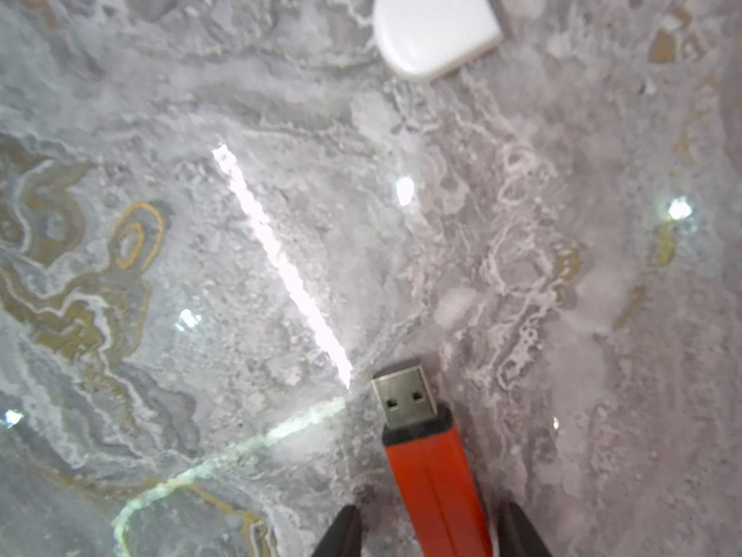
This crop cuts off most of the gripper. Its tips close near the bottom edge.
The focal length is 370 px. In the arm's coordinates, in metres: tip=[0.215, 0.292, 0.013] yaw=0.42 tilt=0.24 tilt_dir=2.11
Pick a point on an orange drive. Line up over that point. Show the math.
Orange drive: at (432, 472)
Where the gripper would land: (428, 527)
Offset right in the image ≈ 0.001 m
Offset up in the image ≈ 0.019 m
Image right, in the arm's axes = (cos(yaw), sin(yaw)) = (cos(0.42), sin(0.42)) = (0.913, 0.408)
Image up, in the arm's axes = (-sin(yaw), cos(yaw)) = (-0.408, 0.913)
Move = offset right · image right + offset up · image up = 0.001 · (0.913, 0.408) + 0.019 · (-0.408, 0.913) = (-0.007, 0.018) m
Goal = tip + move = (0.215, 0.292) + (-0.007, 0.018) = (0.208, 0.310) m
Length of the move = √((-0.007)² + 0.018²) = 0.019 m
Lined up already (within 0.02 m)? 0.019 < 0.02, so yes
